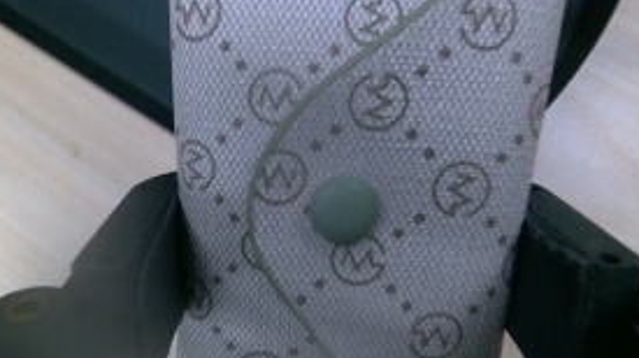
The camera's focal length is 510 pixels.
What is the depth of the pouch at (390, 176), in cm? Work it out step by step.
True span ≈ 5.4 cm
Endpoints: (180, 176), (528, 176)
Span in pixels = 528 - 180 = 348 px
Depth = focal length × true span / span in pixels = 510 × 5.4 / 348 = 7.9 cm
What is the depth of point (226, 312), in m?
0.08
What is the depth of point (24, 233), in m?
0.20
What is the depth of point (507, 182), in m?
0.07
